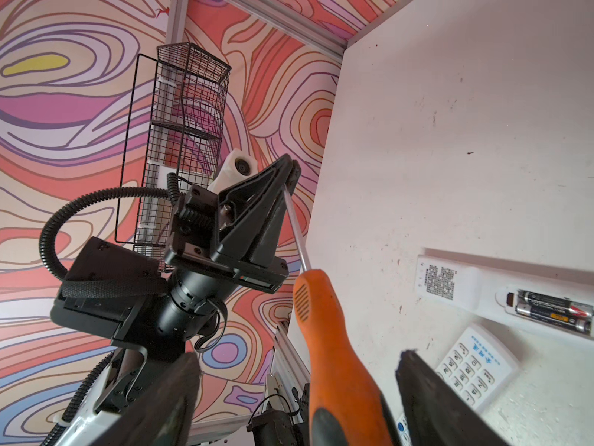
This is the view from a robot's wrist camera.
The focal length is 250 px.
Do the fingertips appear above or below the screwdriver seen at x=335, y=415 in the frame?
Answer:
In the frame, the fingertips are above the screwdriver seen at x=335, y=415.
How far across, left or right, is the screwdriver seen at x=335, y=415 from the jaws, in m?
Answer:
From here, 0.01 metres right.
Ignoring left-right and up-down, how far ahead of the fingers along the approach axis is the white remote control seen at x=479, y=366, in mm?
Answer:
97 millimetres.
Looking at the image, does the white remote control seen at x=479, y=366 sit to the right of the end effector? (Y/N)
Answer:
Y
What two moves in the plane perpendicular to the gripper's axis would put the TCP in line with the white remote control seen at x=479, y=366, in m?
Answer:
Move 0.18 metres right and 0.14 metres down.
